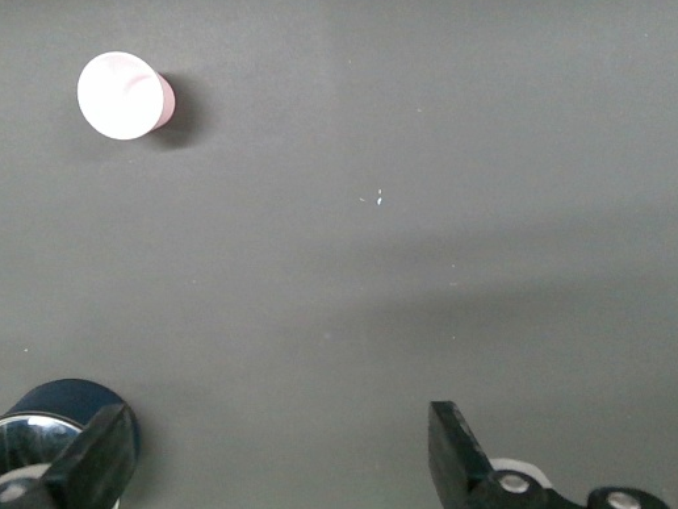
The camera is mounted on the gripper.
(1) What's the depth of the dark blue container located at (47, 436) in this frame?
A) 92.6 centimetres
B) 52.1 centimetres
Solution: B) 52.1 centimetres
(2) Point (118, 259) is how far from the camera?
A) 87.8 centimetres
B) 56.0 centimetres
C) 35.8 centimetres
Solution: B) 56.0 centimetres
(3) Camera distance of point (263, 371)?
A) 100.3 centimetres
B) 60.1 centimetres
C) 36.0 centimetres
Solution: B) 60.1 centimetres
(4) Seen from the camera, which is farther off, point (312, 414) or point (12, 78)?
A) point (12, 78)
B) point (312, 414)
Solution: B) point (312, 414)
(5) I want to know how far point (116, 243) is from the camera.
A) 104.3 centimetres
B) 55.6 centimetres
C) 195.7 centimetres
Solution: B) 55.6 centimetres
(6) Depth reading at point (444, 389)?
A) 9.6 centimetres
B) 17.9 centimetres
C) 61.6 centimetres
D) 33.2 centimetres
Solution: C) 61.6 centimetres
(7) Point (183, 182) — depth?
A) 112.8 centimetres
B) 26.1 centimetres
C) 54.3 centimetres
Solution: C) 54.3 centimetres
